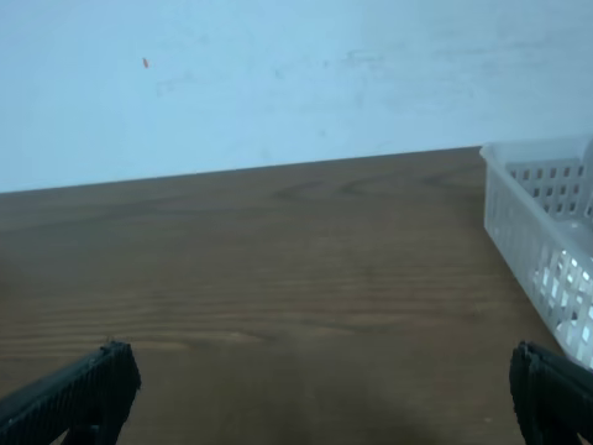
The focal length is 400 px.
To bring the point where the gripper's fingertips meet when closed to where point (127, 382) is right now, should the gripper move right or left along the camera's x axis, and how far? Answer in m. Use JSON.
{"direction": "left", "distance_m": 0.044}

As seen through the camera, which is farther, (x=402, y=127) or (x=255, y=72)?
(x=402, y=127)

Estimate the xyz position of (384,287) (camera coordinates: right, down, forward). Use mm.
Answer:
(79, 58, 356)

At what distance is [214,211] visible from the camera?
51.4 centimetres

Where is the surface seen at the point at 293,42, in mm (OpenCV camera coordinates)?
(-4, -232, 517)

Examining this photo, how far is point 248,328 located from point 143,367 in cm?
8.4

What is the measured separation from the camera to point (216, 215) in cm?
50.4

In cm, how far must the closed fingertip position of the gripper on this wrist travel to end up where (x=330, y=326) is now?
23.7

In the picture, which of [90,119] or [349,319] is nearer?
[349,319]

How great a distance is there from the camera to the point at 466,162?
552 millimetres

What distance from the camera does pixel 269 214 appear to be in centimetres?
49.1

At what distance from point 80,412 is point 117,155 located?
58.9 centimetres

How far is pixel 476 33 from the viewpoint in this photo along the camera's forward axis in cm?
51.0

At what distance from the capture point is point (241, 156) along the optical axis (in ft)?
1.99

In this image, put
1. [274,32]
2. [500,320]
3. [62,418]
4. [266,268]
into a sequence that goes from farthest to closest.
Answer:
[274,32] > [266,268] > [500,320] > [62,418]

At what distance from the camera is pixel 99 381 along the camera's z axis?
0.08 m

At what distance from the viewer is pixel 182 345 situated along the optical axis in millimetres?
326

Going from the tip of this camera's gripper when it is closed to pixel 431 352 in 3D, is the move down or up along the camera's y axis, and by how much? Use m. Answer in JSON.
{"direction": "down", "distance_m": 0.062}

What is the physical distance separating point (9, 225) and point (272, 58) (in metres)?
0.41

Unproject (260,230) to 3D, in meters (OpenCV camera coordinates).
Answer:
(-0.041, 0.009, 0.464)

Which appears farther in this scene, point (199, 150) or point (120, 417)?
point (199, 150)

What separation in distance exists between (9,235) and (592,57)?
0.81m

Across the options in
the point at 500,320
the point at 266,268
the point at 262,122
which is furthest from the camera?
the point at 262,122

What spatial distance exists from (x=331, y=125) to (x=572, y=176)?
311 millimetres

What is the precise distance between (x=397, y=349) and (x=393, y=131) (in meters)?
0.37

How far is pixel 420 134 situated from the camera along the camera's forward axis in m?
0.58

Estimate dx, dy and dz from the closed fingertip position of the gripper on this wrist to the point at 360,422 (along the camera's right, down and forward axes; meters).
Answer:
(0.036, 0.093, 0.157)
